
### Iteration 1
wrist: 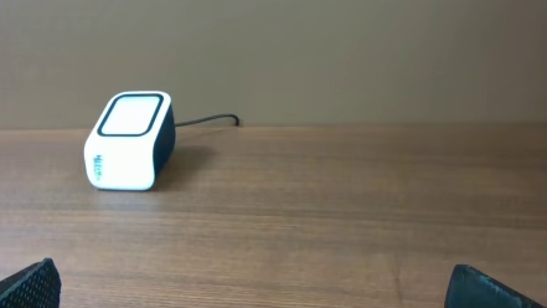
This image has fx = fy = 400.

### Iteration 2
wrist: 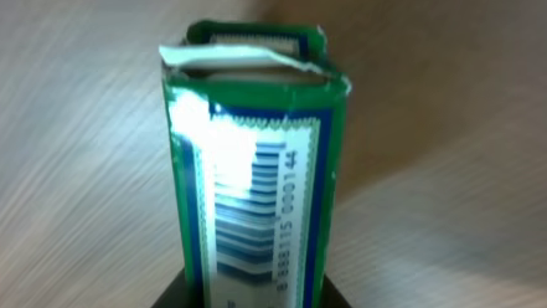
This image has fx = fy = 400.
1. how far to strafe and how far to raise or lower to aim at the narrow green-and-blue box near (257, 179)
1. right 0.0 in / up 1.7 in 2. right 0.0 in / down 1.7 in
1. right 0.0 in / up 1.7 in
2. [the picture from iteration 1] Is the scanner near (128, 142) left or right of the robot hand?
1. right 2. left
2. left
